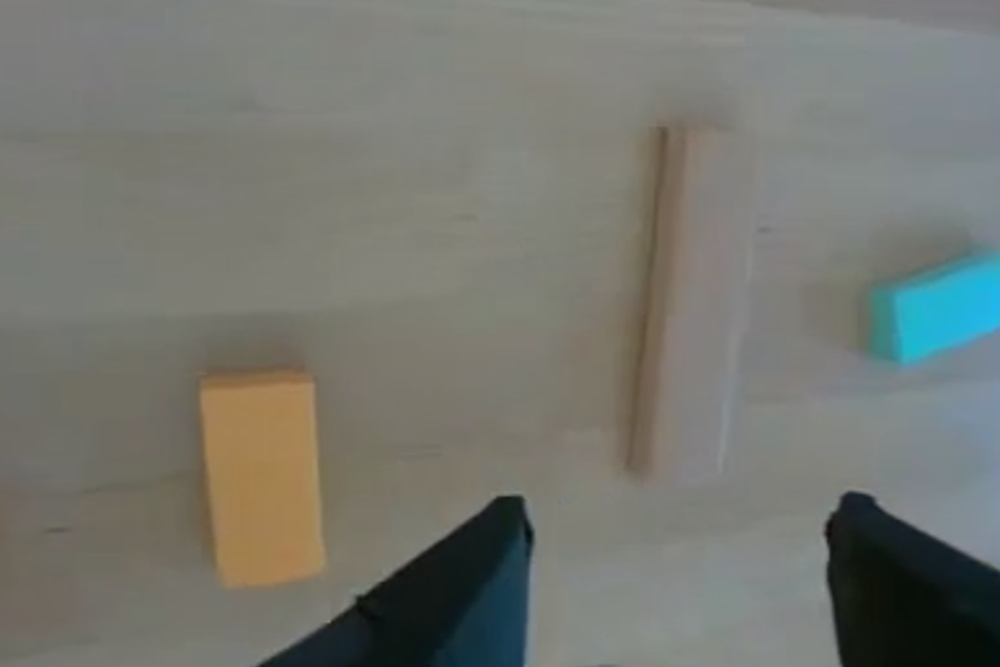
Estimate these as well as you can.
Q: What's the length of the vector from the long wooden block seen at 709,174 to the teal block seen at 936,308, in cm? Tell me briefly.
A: Roughly 11.4 cm in a straight line.
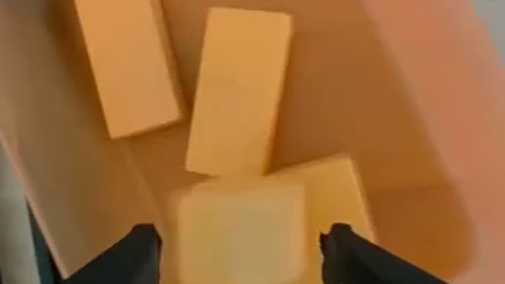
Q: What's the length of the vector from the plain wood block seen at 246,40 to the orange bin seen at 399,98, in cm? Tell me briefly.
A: Roughly 6.2 cm in a straight line.
